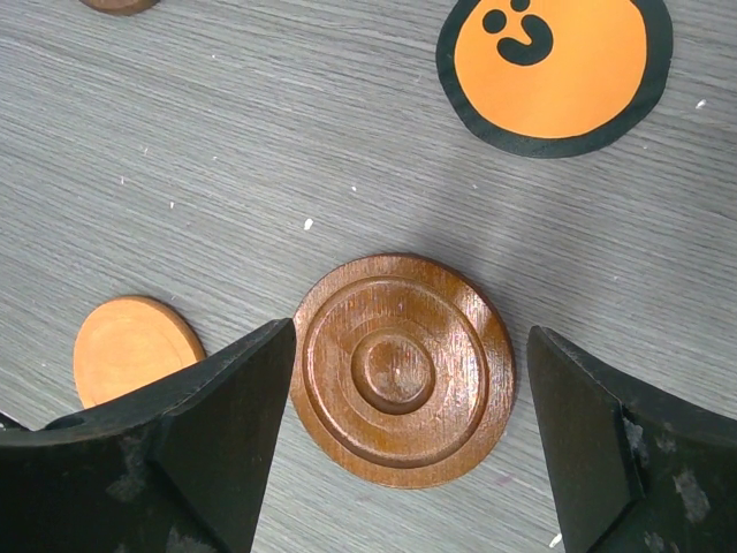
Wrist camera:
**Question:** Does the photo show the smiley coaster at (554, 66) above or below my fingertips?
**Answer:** Above.

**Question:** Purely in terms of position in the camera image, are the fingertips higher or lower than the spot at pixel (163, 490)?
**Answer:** Higher.

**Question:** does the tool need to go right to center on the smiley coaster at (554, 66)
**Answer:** Yes.

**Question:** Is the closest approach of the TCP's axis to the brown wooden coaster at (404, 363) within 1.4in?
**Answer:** No.

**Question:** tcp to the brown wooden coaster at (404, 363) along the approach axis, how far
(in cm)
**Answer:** 3.3cm.

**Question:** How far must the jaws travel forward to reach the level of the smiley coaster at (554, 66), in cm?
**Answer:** 11.1cm.

